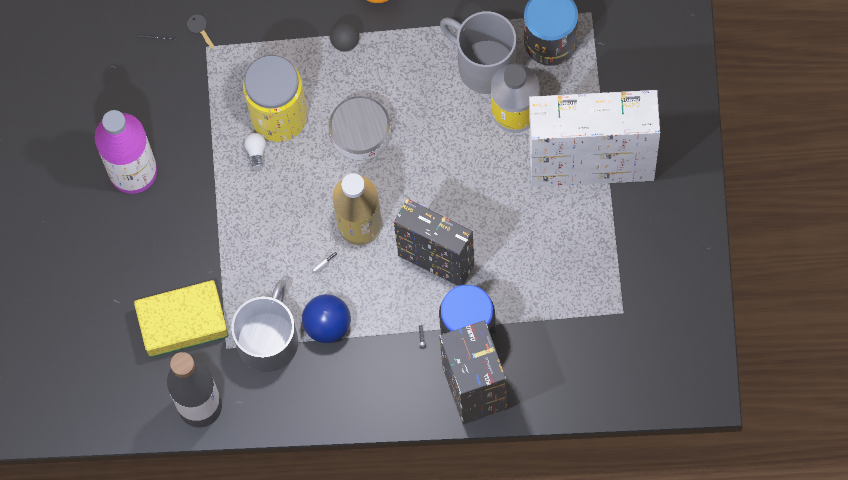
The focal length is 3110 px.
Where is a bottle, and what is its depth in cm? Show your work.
Location: (193, 391)
Opposite edges: (172, 397), (213, 381)
Apparent span = sqrt((213 - 172)^2 + (397 - 381)^2) = 44 px
Physical span ≈ 5.8 cm
Depth = focal length * physical span / apparent span = 3110 * 5.8 / 44 = 410.0 cm
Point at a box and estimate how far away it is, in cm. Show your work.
Location: (593, 138)
Opposite edges: (529, 141), (659, 135)
Apparent span = sqrt((659 - 529)^2 + (141 - 135)^2) = 130 px
Physical span ≈ 17.3 cm
Depth = focal length * physical span / apparent span = 3110 * 17.3 / 130 = 413.9 cm
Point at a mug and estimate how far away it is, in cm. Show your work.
Location: (265, 331)
Opposite edges: (256, 297), (273, 370)
Apparent span = sqrt((273 - 256)^2 + (370 - 297)^2) = 75 px
Physical span ≈ 10.2 cm
Depth = focal length * physical span / apparent span = 3110 * 10.2 / 75 = 423.0 cm
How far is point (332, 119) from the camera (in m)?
4.30
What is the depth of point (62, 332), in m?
4.26
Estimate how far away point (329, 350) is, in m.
4.24
